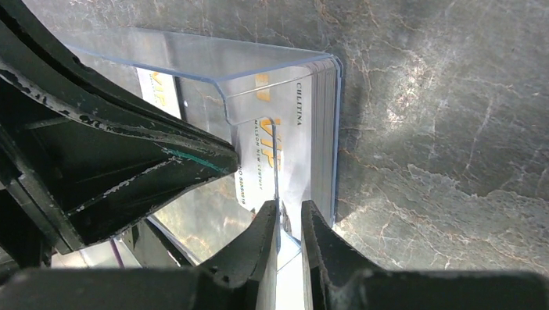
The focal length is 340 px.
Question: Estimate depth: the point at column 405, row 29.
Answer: The depth is 11.8 cm.

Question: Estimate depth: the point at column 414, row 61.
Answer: The depth is 12.0 cm.

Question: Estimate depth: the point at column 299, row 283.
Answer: The depth is 21.7 cm.

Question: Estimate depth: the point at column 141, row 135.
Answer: The depth is 14.0 cm.

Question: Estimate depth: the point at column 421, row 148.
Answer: The depth is 12.8 cm.

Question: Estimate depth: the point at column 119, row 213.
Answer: The depth is 15.9 cm.

